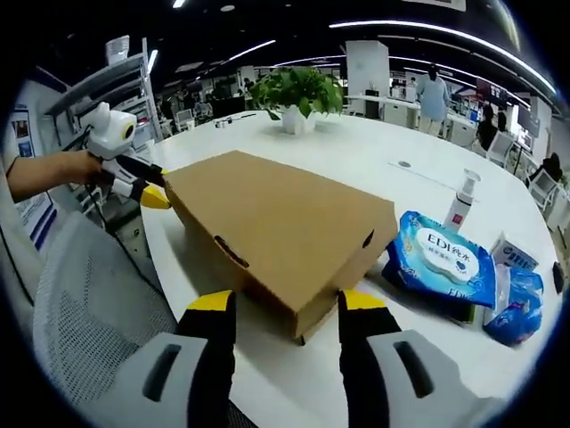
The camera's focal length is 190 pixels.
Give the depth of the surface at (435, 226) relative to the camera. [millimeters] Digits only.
203
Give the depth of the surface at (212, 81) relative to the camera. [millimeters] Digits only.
4935
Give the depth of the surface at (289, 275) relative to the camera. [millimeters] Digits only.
98
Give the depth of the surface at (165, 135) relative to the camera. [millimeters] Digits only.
4220
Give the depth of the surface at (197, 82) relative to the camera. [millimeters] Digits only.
4769
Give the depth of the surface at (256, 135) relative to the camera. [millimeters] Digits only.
777
